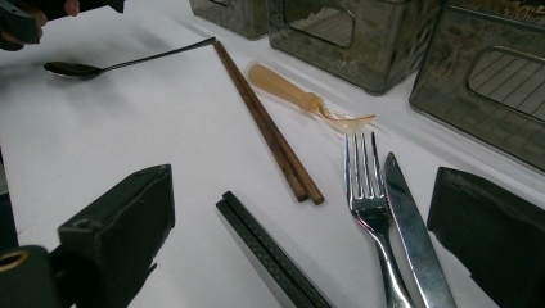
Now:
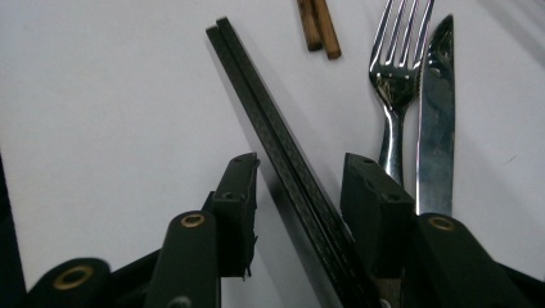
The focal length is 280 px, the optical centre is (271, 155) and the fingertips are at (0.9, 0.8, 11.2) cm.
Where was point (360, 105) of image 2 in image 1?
[352, 237]
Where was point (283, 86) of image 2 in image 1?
[287, 235]
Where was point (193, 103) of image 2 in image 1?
[217, 268]
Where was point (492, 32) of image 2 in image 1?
[424, 157]
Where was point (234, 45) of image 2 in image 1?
[240, 210]
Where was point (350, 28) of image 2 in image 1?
[324, 178]
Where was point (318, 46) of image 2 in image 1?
[305, 197]
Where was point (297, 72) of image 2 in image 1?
[295, 221]
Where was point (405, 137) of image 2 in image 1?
[396, 256]
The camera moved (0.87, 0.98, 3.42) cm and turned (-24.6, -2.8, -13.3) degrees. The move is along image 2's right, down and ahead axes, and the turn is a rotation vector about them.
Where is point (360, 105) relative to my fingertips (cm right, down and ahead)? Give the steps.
Same point in image 1: (352, 237)
Lens distortion: small
Without the rotation = (352, 237) rotated by (24.6, 2.8, 13.3) degrees = (356, 133)
Shift in y = 133 − 105 = 28 px
Pixels from centre = 133 − 155 = -22 px
Depth = (focal length × move down − pixels from centre × move ahead) ÷ shift = (280 × 0.98 − (-22) × 3.42) ÷ 28 = (274.4 − (-75.24)) ÷ 28 = 349.64 ÷ 28 = 12.5 cm
Right of the camera = (x − centre x) × depth ÷ focal length = (360 − 271) × 12.5 ÷ 280 = 4.0 cm
Down from the camera = (y − centre y) × depth ÷ focal length = (105 − 155) × 12.5 ÷ 280 = -2.2 cm
Offset = (right, down, depth) − fingertips = (4.0, -2.2, 12.5) − (0.9, 0.8, 11.2) = (3.1, -3.0, 1.3) cm
If I closed now, would that point be between the fingertips? no
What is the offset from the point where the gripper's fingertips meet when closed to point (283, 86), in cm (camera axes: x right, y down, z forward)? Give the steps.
Same point in image 1: (287, 235)
Lens distortion: small
Without the rotation = (287, 235) rotated by (24.6, 2.8, 13.3) degrees = (296, 117)
Shift in y = 117 − 86 = 31 px
Pixels from centre = 117 − 155 = -38 px
Depth = (focal length × move down − pixels from centre × move ahead) ÷ shift = (280 × 0.98 − (-38) × 3.42) ÷ 31 = (274.4 − (-129.96)) ÷ 31 = 404.36 ÷ 31 = 13.0 cm
Right of the camera = (x − centre x) × depth ÷ focal length = (283 − 271) × 13.0 ÷ 280 = 0.6 cm
Down from the camera = (y − centre y) × depth ÷ focal length = (86 − 155) × 13.0 ÷ 280 = -3.2 cm
Offset = (right, down, depth) − fingertips = (0.6, -3.2, 13.0) − (0.9, 0.8, 11.2) = (-0.3, -4.0, 1.8) cm
If I closed now, would that point be between the fingertips? no
